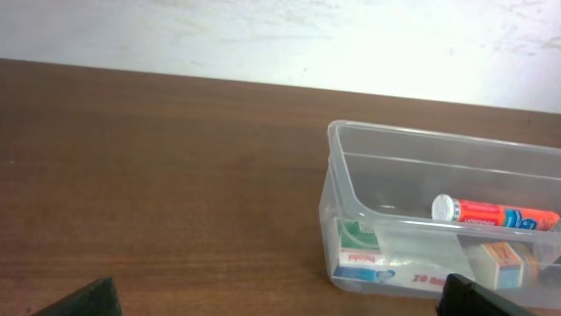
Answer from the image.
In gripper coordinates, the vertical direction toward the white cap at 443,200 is down.
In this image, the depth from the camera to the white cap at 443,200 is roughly 357 millimeters.
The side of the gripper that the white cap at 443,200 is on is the right.
